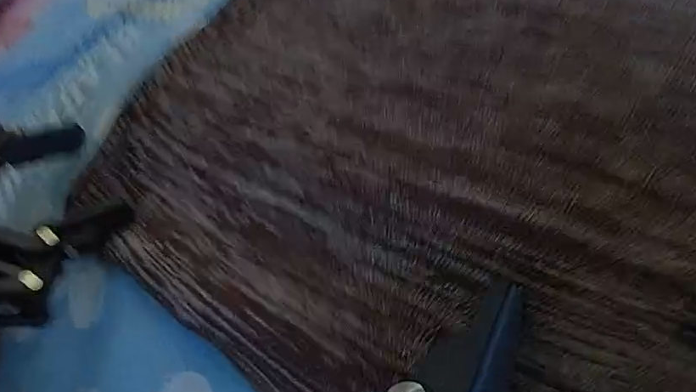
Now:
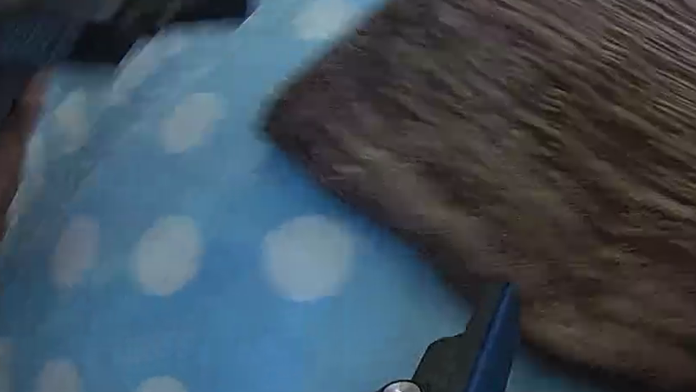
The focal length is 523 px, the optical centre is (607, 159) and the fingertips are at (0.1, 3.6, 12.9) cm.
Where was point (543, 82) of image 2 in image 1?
[215, 137]
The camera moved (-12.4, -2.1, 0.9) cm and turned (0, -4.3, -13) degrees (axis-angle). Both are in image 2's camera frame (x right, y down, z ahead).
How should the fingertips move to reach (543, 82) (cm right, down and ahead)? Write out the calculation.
In image 1: (215, 137)
Lens distortion: too large to triangulate
Estimated depth ≈ 17.2 cm
Right of the camera = (x − centre x) × depth / focal length = (543 − 607) × 17.2 / 523 = -2.1 cm
Down from the camera = (y − centre y) × depth / focal length = (82 − 159) × 17.2 / 523 = -2.5 cm
From the fingertips = (right, down, depth) − fingertips = (-2.1, -2.5, 17.2) − (0.1, 3.6, 12.9) = (-2.2, -6.1, 4.3) cm
Would the fingertips close on that exact spot? no
